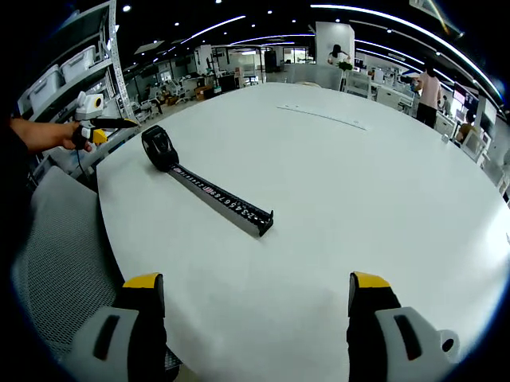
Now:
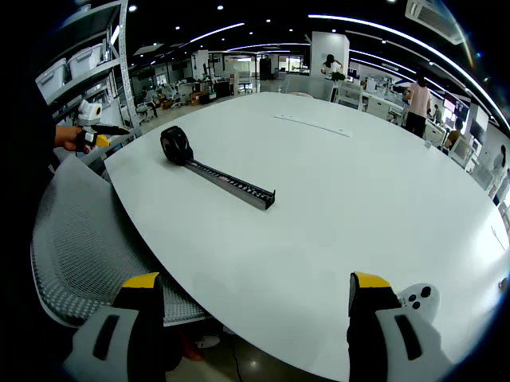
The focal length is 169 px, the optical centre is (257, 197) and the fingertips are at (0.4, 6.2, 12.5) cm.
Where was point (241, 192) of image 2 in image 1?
[228, 211]
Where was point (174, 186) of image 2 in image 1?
[153, 199]
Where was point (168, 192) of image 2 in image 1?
[146, 208]
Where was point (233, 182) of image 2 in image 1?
[220, 196]
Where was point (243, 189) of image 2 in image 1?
[230, 207]
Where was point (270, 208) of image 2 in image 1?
[266, 234]
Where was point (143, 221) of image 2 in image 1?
[123, 246]
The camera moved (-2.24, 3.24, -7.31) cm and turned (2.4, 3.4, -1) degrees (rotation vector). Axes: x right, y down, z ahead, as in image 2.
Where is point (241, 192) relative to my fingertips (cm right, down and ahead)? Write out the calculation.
In image 1: (228, 211)
Lens distortion: small
Without the rotation = (228, 211) rotated by (-2.4, -3.4, 1) degrees = (217, 218)
Shift in y = 218 - 192 = 26 px
Pixels from centre = 218 - 197 = 21 px
Depth = (focal length * move down - pixels from centre * move ahead) / shift = (169 * 3.24 - 21 * (-7.31)) / 26 = (547.56 - (-153.51)) / 26 = 701.07 / 26 = 27.0 cm
Right of the camera = (x - centre x) * depth / focal length = (241 - 257) * 27.0 / 169 = -2.6 cm
Down from the camera = (y - centre y) * depth / focal length = (192 - 197) * 27.0 / 169 = -0.8 cm
Offset = (right, down, depth) - fingertips = (-2.6, -0.8, 27.0) - (0.4, 6.2, 12.5) = (-3.0, -7.0, 14.5) cm
Is that point where the fingertips would close? no
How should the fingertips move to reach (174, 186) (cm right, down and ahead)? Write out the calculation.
In image 1: (153, 199)
Lens distortion: too large to triangulate
Depth ~ 30.8 cm
Right of the camera ~ -16.6 cm
Down from the camera ~ -2.1 cm
Offset = (right, down, depth) - fingertips = (-16.6, -2.1, 30.8) - (0.4, 6.2, 12.5) = (-17.0, -8.3, 18.3) cm
Is that point where the fingertips would close? no
